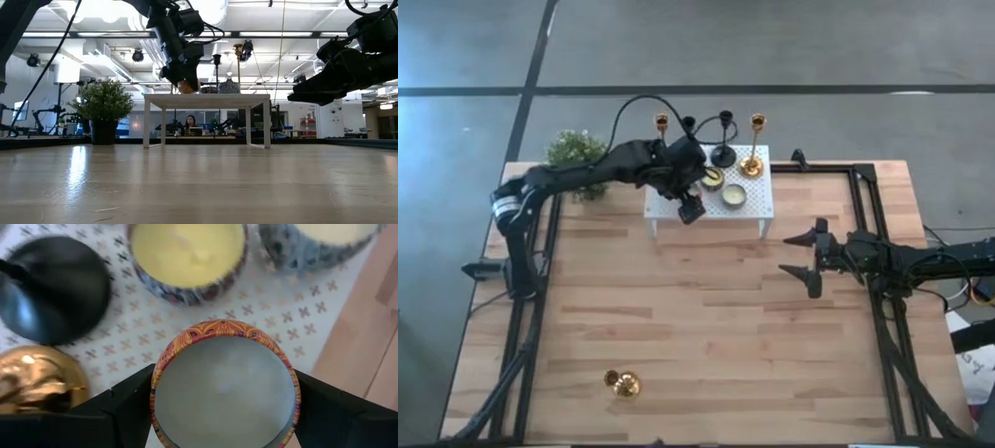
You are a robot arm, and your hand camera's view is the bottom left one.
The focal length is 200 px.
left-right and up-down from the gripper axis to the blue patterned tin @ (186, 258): Left by 0.7 in; up by 2.3 in
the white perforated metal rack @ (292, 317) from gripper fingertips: 2.3 in
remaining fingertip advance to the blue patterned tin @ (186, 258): 0.6 in
